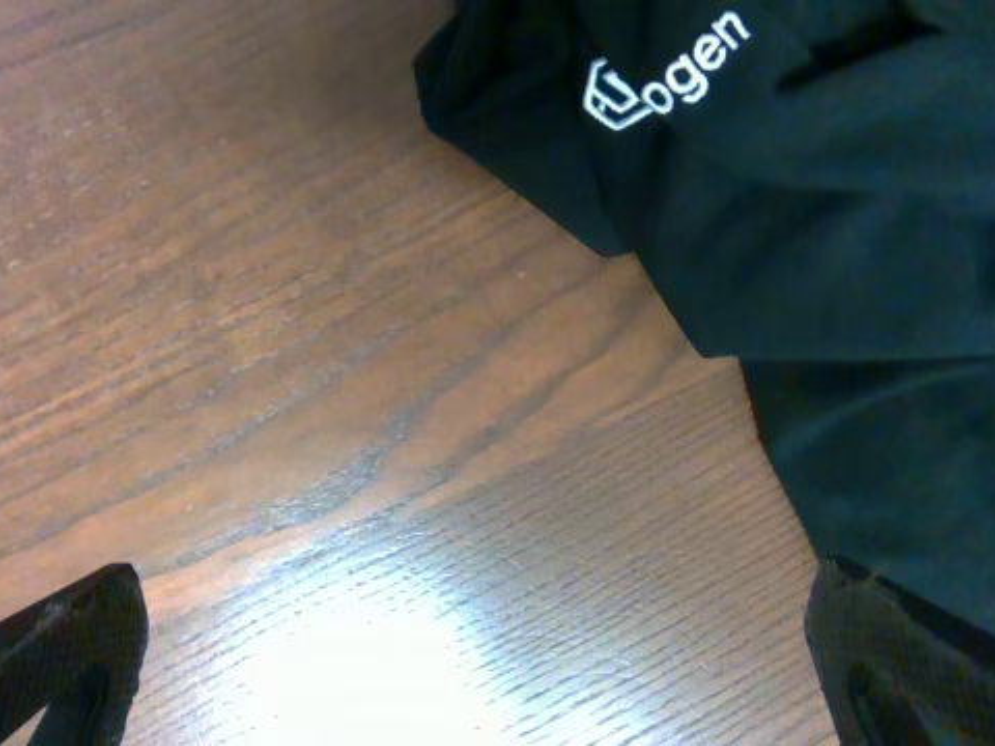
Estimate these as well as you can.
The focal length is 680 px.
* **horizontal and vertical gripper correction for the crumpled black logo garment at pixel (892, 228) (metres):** 0.130 right, 0.025 up
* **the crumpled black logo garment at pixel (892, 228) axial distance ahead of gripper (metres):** 0.136
